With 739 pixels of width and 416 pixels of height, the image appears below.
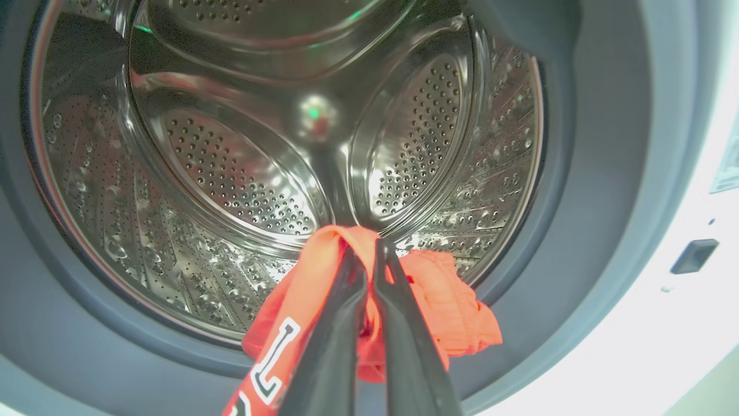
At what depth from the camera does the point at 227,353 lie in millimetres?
247

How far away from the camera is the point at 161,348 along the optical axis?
227mm

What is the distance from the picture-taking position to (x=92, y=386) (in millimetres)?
168

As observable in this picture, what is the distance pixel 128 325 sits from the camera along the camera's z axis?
0.220m

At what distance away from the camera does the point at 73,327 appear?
7.15 inches

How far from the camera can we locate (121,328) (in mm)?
214

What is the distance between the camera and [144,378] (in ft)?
0.650

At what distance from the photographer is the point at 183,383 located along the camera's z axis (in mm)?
212
